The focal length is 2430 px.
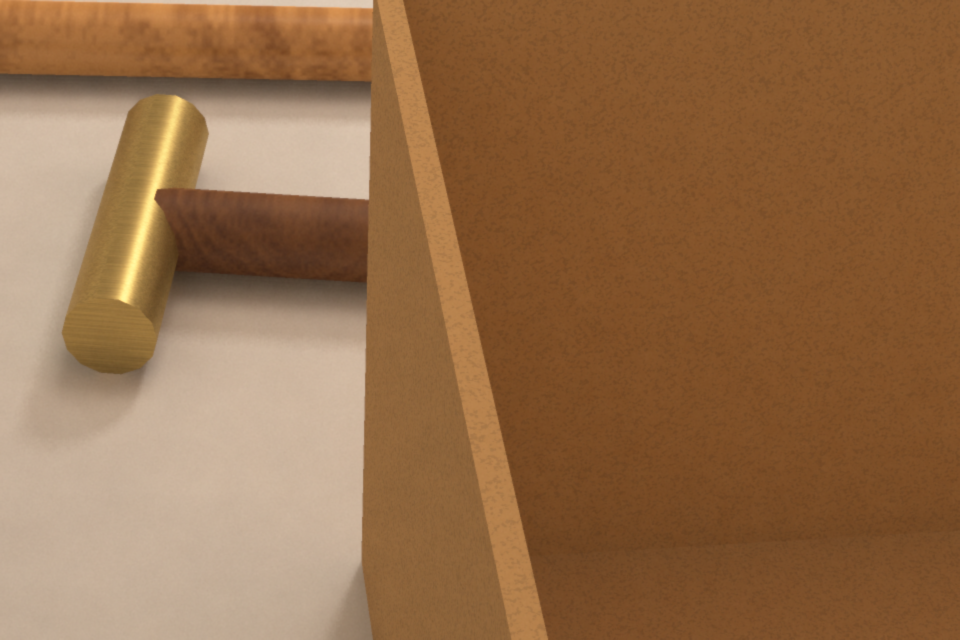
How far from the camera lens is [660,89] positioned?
0.55 meters

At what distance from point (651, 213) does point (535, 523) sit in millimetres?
98

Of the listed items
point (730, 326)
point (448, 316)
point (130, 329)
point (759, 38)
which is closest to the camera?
point (448, 316)

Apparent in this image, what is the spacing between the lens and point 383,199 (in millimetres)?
532

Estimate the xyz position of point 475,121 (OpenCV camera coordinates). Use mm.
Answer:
(-1, -45, 551)

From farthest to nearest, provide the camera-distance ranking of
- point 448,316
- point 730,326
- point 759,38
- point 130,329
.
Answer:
point 130,329 > point 730,326 > point 759,38 > point 448,316

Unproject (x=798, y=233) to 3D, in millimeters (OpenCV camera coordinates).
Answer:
(76, -21, 583)

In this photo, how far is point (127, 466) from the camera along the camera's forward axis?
0.66 metres

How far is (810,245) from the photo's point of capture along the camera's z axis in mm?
585

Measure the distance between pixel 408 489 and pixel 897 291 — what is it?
0.505ft

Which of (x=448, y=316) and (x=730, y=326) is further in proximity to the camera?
(x=730, y=326)

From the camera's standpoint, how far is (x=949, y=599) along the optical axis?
627 millimetres

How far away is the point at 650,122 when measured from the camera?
558 mm

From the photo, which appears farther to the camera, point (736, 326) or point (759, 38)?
point (736, 326)

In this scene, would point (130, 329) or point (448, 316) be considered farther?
point (130, 329)

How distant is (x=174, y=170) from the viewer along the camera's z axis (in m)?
0.73

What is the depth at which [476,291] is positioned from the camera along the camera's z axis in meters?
0.58

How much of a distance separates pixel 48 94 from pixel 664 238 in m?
0.31

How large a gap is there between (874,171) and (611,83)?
0.232 feet

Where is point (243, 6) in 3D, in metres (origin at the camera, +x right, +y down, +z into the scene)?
(-0.079, -0.105, 0.815)

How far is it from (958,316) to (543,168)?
11.8 centimetres

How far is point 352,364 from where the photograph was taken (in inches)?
27.58

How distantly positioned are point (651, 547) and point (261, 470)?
109 millimetres
